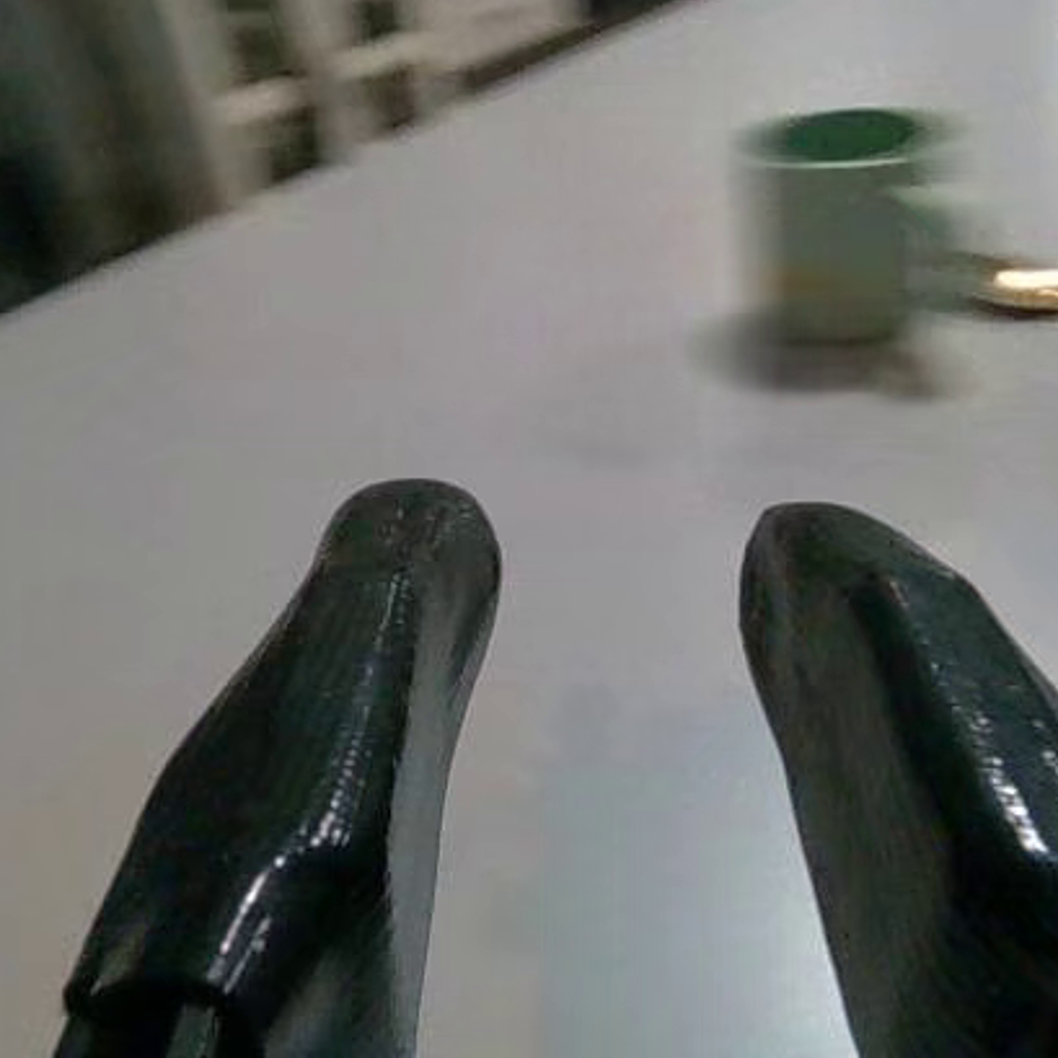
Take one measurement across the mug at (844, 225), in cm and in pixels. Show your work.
Physical span ≈ 7.4 cm
Opposite edges: (746, 225), (924, 225)
Span in the image = 924 − 746 = 178 px
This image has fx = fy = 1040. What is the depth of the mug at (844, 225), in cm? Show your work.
Distance = focal length × physical span / span in the image = 1040 × 7.4 / 178 = 43.2 cm
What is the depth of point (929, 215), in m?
0.41
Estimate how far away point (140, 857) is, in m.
0.06
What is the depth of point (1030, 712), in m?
0.06
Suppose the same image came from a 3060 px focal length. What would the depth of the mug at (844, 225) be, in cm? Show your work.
Distance = focal length × physical span / span in the image = 3060 × 7.4 / 178 = 127.2 cm
